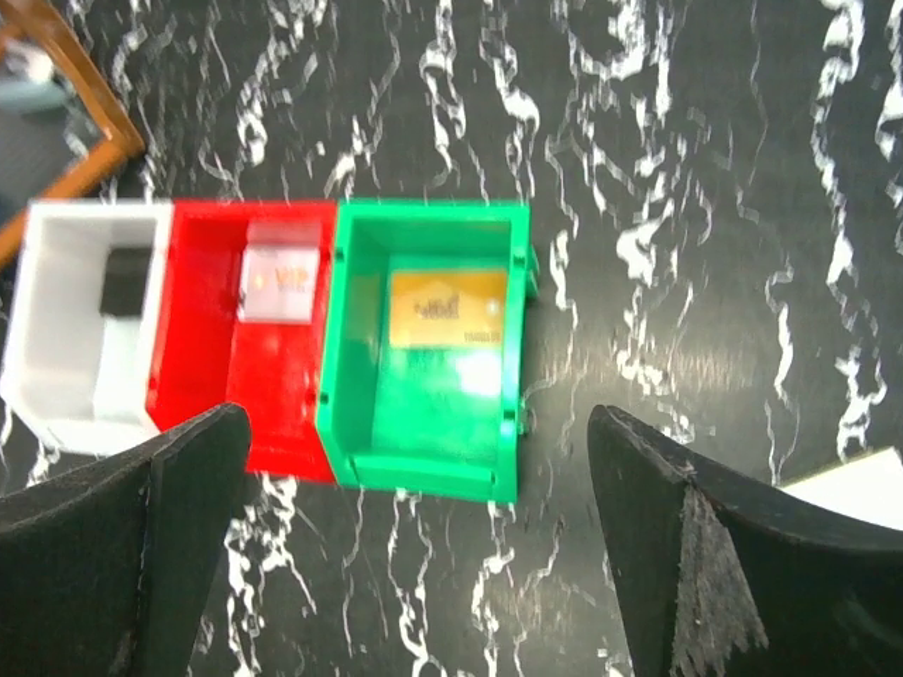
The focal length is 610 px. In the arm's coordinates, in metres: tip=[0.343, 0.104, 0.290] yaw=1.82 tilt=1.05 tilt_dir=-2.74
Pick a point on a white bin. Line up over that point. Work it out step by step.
White bin: at (76, 353)
Going straight down, the gripper lands at: (519, 430)
Error right in the picture ≈ -0.352 m
Error up in the picture ≈ 0.066 m
Picture right, in the arm's axes = (cos(yaw), sin(yaw)) = (cos(1.82), sin(1.82)) = (-0.247, 0.969)
Picture up, in the arm's axes = (-sin(yaw), cos(yaw)) = (-0.969, -0.247)
Move = error right × picture right + error up × picture up = -0.352 × (-0.247, 0.969) + 0.066 × (-0.969, -0.247) = (0.023, -0.357) m
Target = tip + move = (0.343, 0.104) + (0.023, -0.357) = (0.366, -0.253) m
Distance to move = √(0.023² + (-0.357)²) = 0.358 m
Lined up before the move (within 0.02 m)? 0.358 ≥ 0.02, so no
